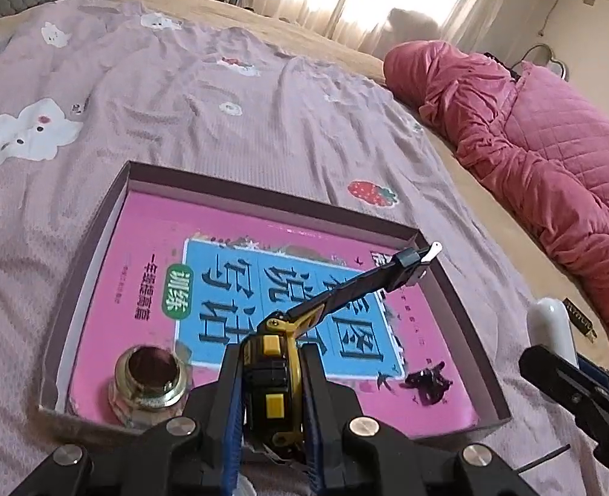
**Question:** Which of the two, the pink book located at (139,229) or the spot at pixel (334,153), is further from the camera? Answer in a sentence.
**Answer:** Measured from the camera, the farther of the pink book located at (139,229) and the spot at pixel (334,153) is the spot at pixel (334,153).

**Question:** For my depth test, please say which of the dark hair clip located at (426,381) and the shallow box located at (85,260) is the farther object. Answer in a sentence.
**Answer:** In terms of distance to the camera, between the dark hair clip located at (426,381) and the shallow box located at (85,260) the larger belongs to the dark hair clip.

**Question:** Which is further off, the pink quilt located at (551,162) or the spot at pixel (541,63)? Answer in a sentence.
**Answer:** Of the pink quilt located at (551,162) and the spot at pixel (541,63), the camera is farther from the spot at pixel (541,63).

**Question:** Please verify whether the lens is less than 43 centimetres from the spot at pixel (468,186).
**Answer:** no

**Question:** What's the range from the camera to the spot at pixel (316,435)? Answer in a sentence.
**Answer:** Along the camera's viewing axis, the spot at pixel (316,435) is 7.8 centimetres out.

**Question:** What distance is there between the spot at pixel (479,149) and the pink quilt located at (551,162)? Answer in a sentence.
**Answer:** The pink quilt located at (551,162) lies at a distance from the spot at pixel (479,149) of about 18.4 centimetres.

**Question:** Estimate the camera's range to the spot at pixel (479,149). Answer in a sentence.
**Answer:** The spot at pixel (479,149) has a depth from the camera of 80.4 centimetres.

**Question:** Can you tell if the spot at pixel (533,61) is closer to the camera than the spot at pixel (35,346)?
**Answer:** no

